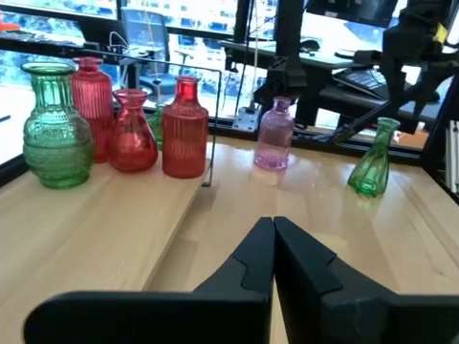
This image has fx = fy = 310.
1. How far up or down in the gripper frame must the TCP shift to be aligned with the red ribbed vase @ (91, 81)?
up by 3.4 cm
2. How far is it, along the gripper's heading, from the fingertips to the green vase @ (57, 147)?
22.5 cm
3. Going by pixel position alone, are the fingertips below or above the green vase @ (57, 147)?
below
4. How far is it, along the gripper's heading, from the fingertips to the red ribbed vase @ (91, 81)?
30.7 cm
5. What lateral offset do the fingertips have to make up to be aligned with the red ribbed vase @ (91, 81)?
left by 20.1 cm
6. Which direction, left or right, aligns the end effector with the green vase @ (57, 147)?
left
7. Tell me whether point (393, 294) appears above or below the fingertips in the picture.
below
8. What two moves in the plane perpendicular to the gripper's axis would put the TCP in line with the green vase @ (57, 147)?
left by 21.0 cm and down by 3.0 cm
